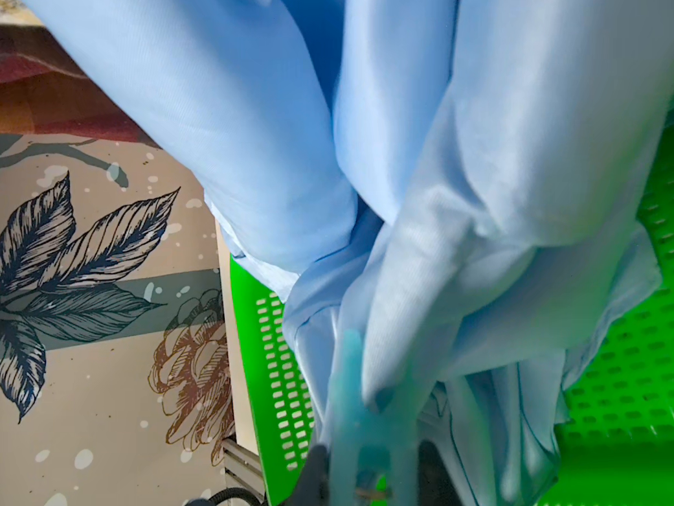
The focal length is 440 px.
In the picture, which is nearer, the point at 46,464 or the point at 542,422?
the point at 542,422

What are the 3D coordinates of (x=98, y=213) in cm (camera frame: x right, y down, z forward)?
(-38.1, -6.3, 72.6)

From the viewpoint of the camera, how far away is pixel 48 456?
0.675 metres

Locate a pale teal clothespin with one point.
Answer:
[351, 403]

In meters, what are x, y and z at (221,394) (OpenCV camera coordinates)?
(-0.197, 0.227, 0.800)

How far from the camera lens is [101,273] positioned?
724mm

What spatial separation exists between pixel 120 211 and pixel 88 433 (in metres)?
0.317

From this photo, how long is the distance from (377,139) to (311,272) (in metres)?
0.092

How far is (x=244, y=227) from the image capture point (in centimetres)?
15.4

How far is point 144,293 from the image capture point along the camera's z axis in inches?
29.61

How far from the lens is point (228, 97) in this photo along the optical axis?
0.298 feet

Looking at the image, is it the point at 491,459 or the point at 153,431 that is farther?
the point at 153,431

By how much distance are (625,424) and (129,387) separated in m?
0.713

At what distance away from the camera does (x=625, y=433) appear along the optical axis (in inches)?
8.09

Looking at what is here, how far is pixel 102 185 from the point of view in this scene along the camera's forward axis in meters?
0.731

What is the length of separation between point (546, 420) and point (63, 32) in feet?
0.789

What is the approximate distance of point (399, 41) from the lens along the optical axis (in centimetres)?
7.3
